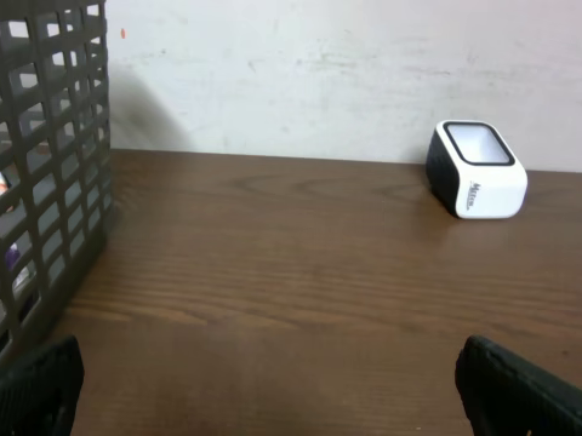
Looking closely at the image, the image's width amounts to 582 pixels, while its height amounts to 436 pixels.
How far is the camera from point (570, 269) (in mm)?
419

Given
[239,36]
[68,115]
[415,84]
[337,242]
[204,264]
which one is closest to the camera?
[68,115]

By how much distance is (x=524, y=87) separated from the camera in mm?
577

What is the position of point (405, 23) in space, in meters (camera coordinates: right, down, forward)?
(0.150, -0.256, 0.525)

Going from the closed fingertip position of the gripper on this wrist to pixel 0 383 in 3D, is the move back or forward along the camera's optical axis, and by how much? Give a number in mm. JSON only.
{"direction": "back", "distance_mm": 29}

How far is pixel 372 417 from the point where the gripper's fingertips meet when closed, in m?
0.196

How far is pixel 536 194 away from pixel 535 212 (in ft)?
0.201

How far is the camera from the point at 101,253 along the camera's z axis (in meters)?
0.370

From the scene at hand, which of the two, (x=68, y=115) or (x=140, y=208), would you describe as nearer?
(x=68, y=115)

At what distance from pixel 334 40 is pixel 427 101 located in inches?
6.40

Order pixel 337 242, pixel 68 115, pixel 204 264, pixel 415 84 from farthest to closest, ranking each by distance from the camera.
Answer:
pixel 415 84 → pixel 337 242 → pixel 204 264 → pixel 68 115

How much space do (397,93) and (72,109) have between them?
44.1 centimetres

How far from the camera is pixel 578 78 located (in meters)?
0.574

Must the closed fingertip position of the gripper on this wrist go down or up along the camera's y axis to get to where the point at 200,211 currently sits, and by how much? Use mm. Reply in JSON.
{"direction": "up", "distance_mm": 42}

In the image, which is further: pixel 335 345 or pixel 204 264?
pixel 204 264

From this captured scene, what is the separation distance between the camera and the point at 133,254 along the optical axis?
0.372 m

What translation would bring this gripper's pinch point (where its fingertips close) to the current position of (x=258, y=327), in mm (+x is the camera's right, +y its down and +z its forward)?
(-20, 53, 216)

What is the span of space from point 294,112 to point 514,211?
0.318 m

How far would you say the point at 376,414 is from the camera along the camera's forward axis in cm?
25.8

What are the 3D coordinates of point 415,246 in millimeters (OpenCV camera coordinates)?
(132, 31, 429)

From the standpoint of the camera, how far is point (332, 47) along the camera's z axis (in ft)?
1.755

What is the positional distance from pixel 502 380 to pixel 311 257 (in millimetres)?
316

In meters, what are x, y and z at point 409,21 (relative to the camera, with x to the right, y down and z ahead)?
(0.154, -0.259, 0.524)

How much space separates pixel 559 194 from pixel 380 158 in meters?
0.253

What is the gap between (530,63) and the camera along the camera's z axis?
560 millimetres

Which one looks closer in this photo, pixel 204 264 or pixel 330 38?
pixel 204 264

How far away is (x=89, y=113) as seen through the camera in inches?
12.05
